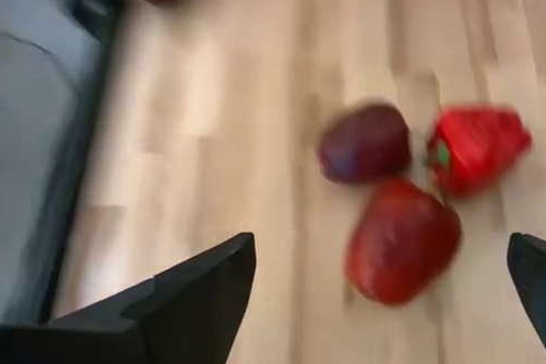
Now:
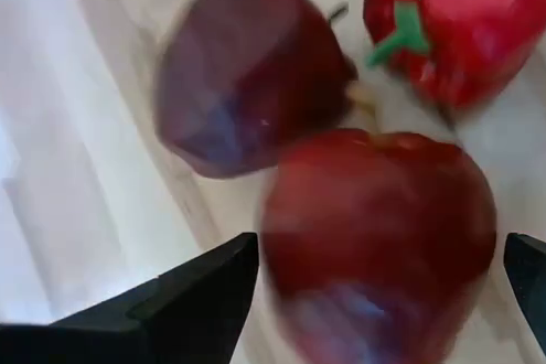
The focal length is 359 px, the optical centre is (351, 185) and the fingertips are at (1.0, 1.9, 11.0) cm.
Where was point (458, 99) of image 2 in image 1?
[452, 188]
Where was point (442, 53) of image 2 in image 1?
[453, 169]
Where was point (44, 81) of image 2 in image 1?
[250, 96]
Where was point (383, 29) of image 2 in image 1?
[432, 149]
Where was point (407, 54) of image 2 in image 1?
[439, 165]
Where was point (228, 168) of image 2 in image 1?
[339, 177]
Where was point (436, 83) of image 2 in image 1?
[446, 177]
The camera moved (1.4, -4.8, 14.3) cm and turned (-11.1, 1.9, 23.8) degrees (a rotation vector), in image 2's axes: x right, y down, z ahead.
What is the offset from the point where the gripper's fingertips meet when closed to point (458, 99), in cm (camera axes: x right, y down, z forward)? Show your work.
Same point in image 1: (452, 188)
Lens distortion: small
With the camera's turn undone = (452, 188) rotated by (11.1, -1.9, -23.8) degrees = (420, 80)
Parallax in x = 420 − 458 = -38 px
Pixels from centre = 420 − 351 = 69 px
Depth = (focal length × move right − pixels from centre × move ahead) / parallax = (359 × 1.4 − 69 × 14.3) / (-38) = (502.6 − 986.7) / (-38) = -484.1 / (-38) = 12.7 cm
Right of the camera = (x − centre x) × depth / focal length = (458 − 351) × 12.7 / 359 = 3.8 cm
Down from the camera = (y − centre y) × depth / focal length = (99 − 185) × 12.7 / 359 = -3.0 cm
From the fingertips = (right, down, depth) − fingertips = (3.8, -3.0, 12.7) − (1.0, 1.9, 11.0) = (2.8, -4.9, 1.7) cm
Between the fingers? no
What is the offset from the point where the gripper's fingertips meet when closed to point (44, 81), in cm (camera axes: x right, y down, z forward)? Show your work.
Same point in image 1: (250, 96)
Lens distortion: small
With the camera's turn undone = (250, 96) rotated by (11.1, -1.9, -23.8) degrees = (187, 74)
Parallax in x = 187 − 44 = 143 px
Pixels from centre = 187 − 351 = -164 px
Depth = (focal length × move right − pixels from centre × move ahead) / parallax = (359 × 1.4 − (-164) × 14.3) / 143 = (502.6 − (-2345.2)) / 143 = 2847.8 / 143 = 19.9 cm
Right of the camera ≈ -17.3 cm
Down from the camera ≈ -5.9 cm
From the fingertips = (right, down, depth) − fingertips = (-17.3, -5.9, 19.9) − (1.0, 1.9, 11.0) = (-18.3, -7.8, 8.9) cm
Between the fingers? no
